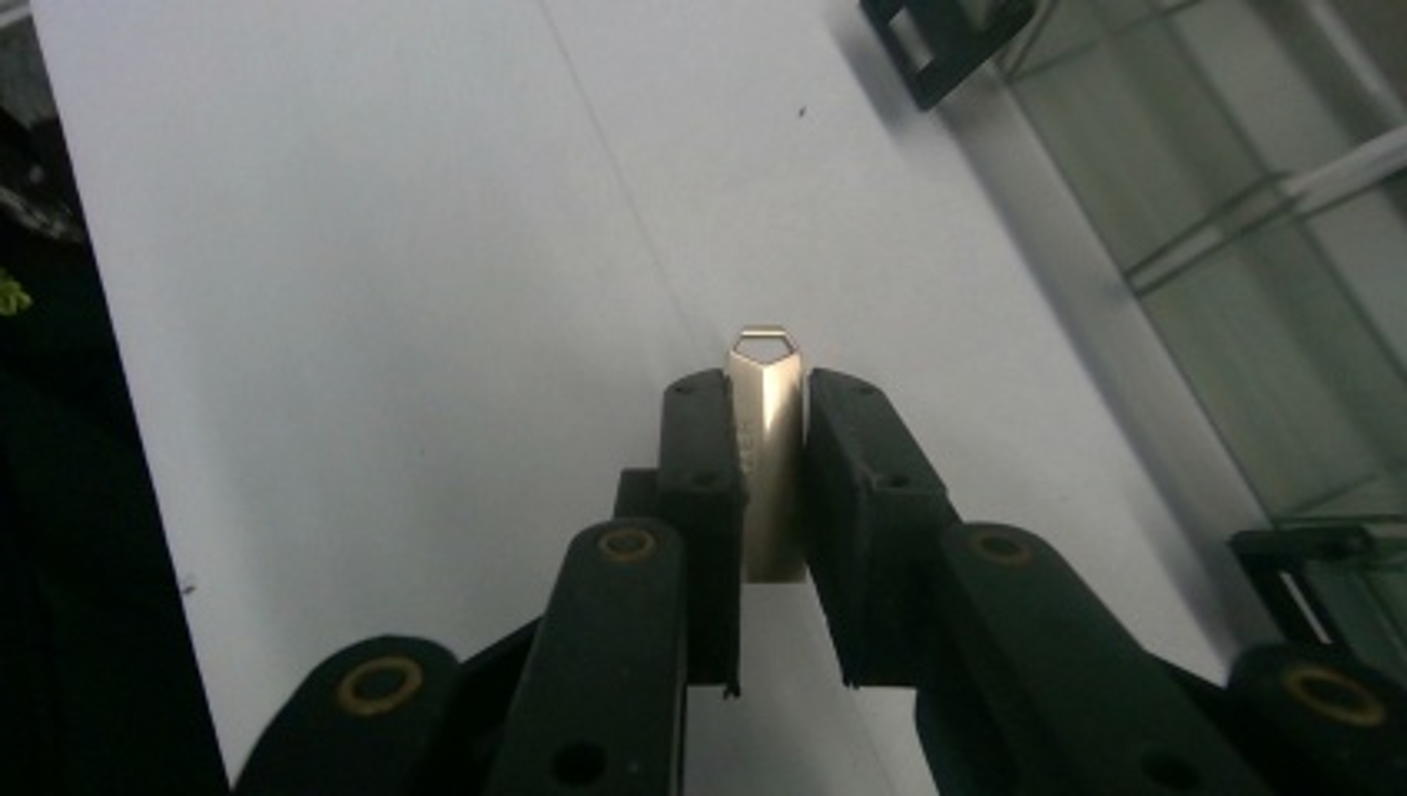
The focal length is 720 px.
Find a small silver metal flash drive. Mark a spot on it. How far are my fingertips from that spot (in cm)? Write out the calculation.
Where the fingertips would meet: at (759, 439), depth ~ 11.2 cm
Small silver metal flash drive: at (764, 376), depth ~ 9.2 cm
Ahead = object depth - fingertip depth = 9.2 - 11.2 = -2.0 cm
Right of the fingertips ~ -0.1 cm
Down from the fingertips ~ -0.9 cm
Distance = sqrt(ahead**2 + right**2 + down**2) = sqrt((-2.0)**2 + (-0.1)**2 + (-0.9)**2) = 2.2 cm
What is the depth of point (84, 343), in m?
0.205
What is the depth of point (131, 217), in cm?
15.2
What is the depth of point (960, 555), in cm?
6.8
